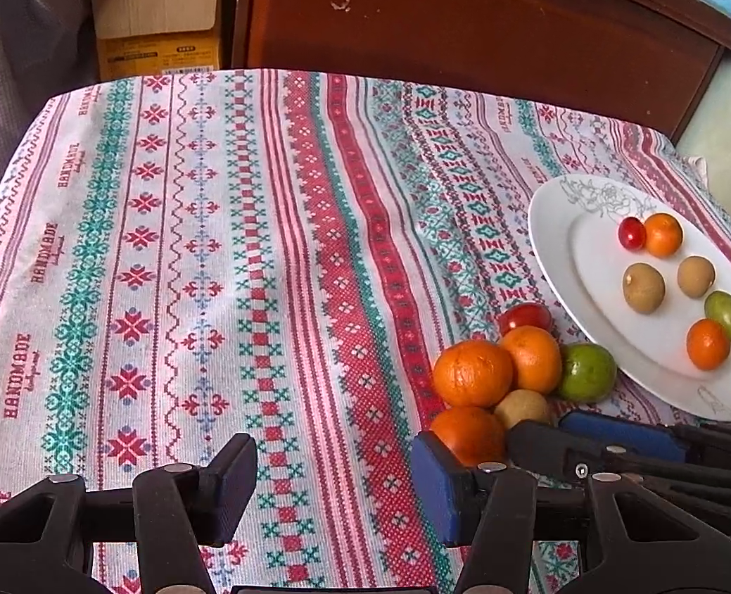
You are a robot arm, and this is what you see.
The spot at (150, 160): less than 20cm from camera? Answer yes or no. No.
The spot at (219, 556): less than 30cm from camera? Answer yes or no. Yes.
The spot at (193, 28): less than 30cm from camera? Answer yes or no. No.
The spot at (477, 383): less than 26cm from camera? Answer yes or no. Yes.
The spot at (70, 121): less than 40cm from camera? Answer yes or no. Yes.
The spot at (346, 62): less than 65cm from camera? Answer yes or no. Yes.
